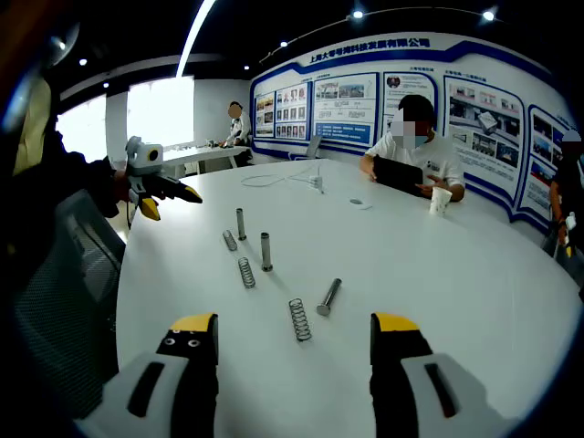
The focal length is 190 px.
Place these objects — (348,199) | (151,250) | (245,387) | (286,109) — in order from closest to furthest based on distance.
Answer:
1. (245,387)
2. (151,250)
3. (348,199)
4. (286,109)

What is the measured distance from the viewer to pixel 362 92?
6.316 feet

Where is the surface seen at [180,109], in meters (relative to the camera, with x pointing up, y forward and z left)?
(2.642, 3.195, 2.609)

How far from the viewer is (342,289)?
242 mm

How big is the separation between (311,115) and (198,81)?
3.039 meters

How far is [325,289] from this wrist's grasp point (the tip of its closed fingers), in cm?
12.4

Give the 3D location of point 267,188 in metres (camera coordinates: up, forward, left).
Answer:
(0.125, 0.637, 0.093)

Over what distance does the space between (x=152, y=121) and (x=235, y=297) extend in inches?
184.93

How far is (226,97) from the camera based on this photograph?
149.20 inches

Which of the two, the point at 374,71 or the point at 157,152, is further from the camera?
the point at 374,71

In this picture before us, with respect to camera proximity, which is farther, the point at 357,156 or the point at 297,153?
the point at 297,153

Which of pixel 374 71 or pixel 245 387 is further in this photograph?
pixel 374 71

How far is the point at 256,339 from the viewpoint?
17.3cm

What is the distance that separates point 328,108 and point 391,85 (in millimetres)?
1069

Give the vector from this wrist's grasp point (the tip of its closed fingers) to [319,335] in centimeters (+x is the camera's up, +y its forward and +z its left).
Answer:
(-5.5, 5.5, -2.2)

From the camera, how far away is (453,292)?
0.710ft

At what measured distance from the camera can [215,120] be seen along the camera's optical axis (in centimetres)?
387.8

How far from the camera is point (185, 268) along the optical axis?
263 millimetres

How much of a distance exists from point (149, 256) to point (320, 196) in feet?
1.565

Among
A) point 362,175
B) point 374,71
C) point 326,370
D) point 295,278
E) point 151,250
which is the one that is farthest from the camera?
point 374,71

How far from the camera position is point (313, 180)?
63.0 cm

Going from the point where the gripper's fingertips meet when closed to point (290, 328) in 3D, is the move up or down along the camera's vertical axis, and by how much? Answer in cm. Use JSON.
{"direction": "down", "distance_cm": 5.0}

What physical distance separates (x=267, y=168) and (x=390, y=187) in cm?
59.7

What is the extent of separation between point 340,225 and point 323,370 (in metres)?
0.306

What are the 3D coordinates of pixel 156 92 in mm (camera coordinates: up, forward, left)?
(2936, 2625, 3065)

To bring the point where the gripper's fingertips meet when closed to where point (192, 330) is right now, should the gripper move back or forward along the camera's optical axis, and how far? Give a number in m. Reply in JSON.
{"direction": "back", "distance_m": 0.053}

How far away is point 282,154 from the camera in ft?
12.118
